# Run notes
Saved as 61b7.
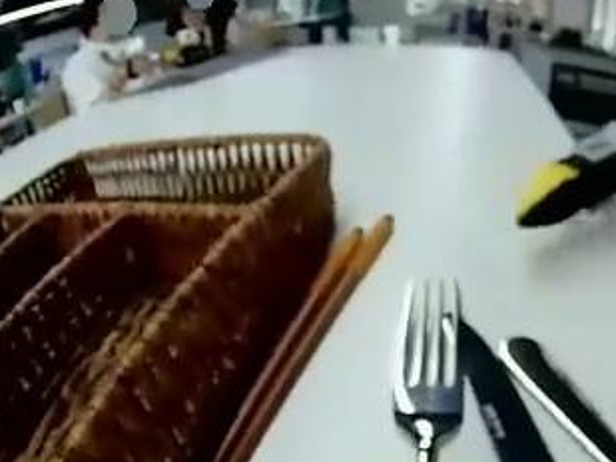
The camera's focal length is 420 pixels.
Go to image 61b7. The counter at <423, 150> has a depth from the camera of 363 millimetres.
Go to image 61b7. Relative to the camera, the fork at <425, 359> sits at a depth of 148 millimetres.
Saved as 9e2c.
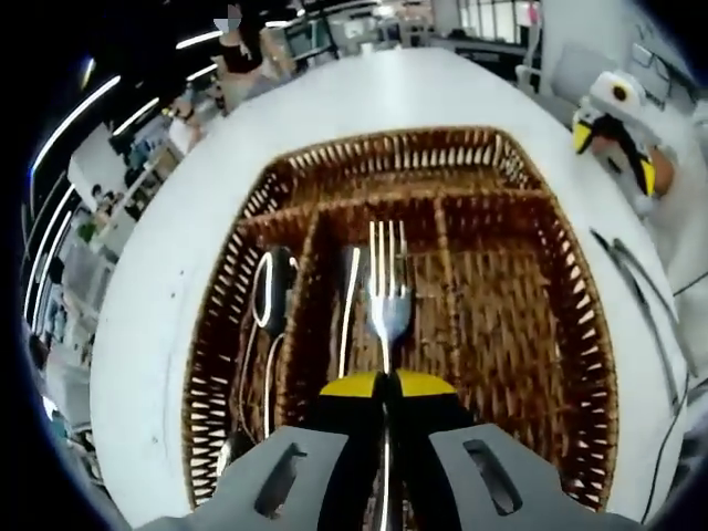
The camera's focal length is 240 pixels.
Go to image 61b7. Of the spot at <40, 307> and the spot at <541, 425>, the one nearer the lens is the spot at <541, 425>.
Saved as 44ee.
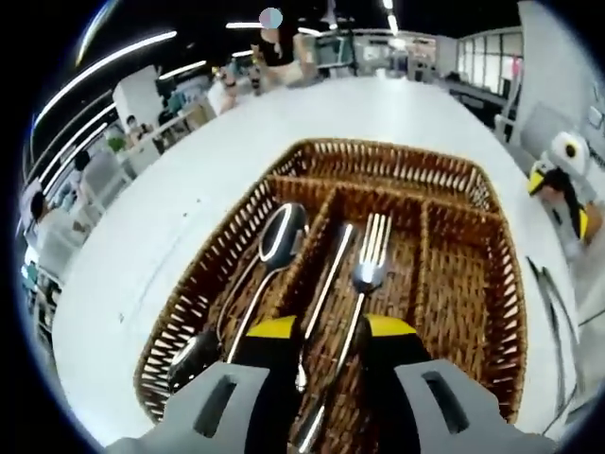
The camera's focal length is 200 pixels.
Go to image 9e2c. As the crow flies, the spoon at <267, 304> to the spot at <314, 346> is 48 millimetres.
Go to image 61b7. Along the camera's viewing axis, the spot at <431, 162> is 338 millimetres out.
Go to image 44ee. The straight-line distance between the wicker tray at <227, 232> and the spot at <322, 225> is 87 millimetres.
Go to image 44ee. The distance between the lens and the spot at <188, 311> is 130 millimetres.
